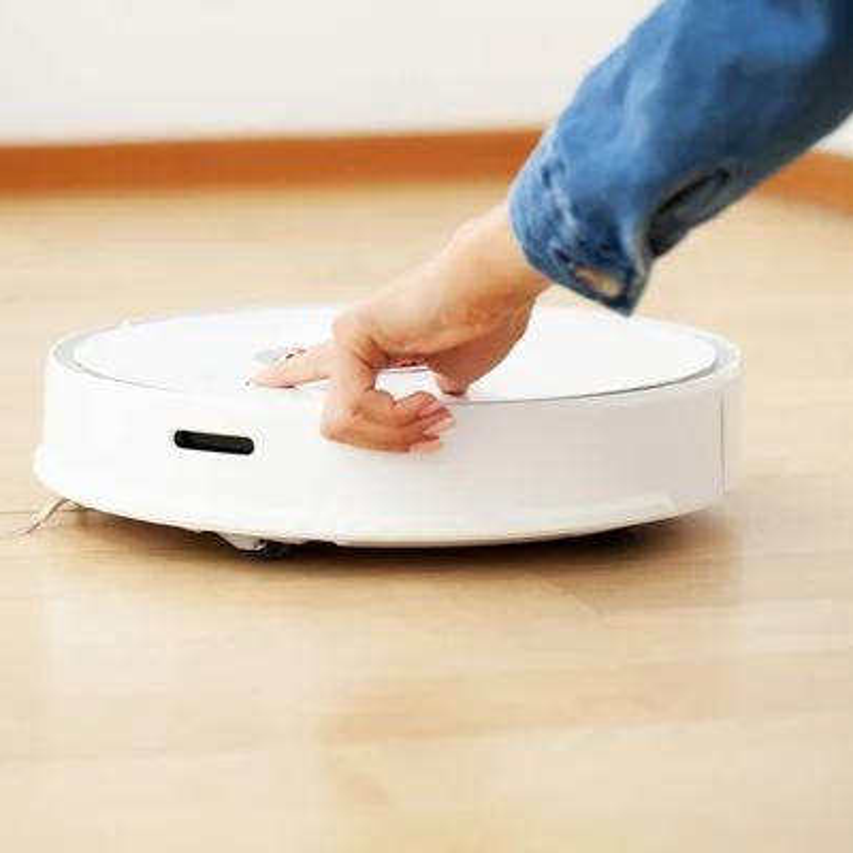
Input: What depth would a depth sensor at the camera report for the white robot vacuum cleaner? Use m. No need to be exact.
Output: roughly 1.6 m
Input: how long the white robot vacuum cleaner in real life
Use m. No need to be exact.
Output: roughly 0.3 m
